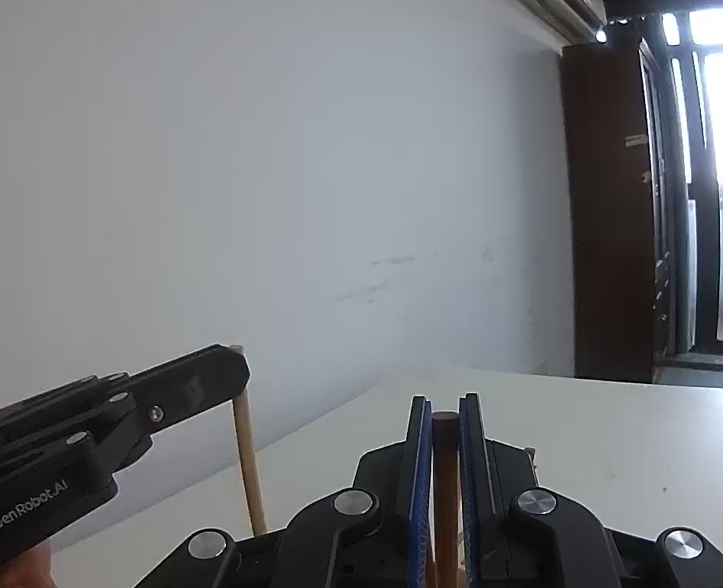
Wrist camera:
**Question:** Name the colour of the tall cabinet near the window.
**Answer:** Dark brown

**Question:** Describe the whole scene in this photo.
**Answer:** Two black robotic grippers are held over a white table beside a pale wall, with one in the foreground gripping a brown rod-like piece and another at the left by a thin tan stick. A tall dark brown cabinet stands in the background at the right, next to a bright window. Part of a hand shows at the lower left edge.

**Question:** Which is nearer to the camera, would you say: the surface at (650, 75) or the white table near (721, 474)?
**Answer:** white table near (721, 474)

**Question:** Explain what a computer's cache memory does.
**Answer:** It keeps frequently used data close to the processor so it can be reached more quickly.

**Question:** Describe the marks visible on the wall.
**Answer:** The wall has a few faint grey scuffs and smudges.

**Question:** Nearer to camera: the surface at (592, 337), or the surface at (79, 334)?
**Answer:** surface at (79, 334)

